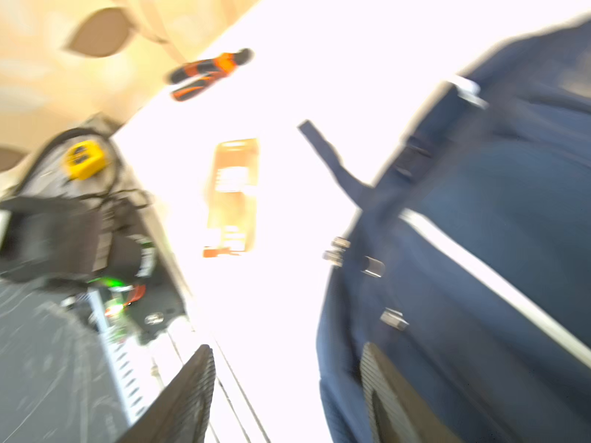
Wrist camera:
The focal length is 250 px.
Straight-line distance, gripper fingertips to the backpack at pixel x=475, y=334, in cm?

13.4

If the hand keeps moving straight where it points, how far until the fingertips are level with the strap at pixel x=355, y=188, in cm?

22.6

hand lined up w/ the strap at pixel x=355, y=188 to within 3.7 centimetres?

no

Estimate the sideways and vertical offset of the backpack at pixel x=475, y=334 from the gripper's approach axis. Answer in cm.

11.8 to the right, then 4.1 down

